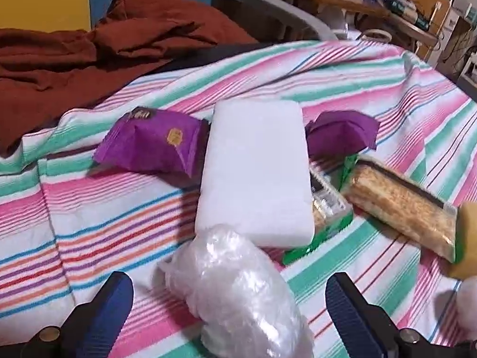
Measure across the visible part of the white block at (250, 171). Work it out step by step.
Physical size ≈ 5.6 cm
Edge pixels: (203, 167), (309, 177)
Apparent size = √((309 − 203)² + (177 − 167)²) = 106 px
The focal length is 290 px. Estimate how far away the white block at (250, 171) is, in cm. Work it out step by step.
Depth = focal length × physical size ÷ apparent size = 290 × 5.6 ÷ 106 = 15.3 cm
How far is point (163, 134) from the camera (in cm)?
16.2
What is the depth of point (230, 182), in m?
0.15
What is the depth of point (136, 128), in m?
0.16
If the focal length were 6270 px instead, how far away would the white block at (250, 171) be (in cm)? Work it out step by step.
Depth = focal length × physical size ÷ apparent size = 6270 × 5.6 ÷ 106 = 331.2 cm
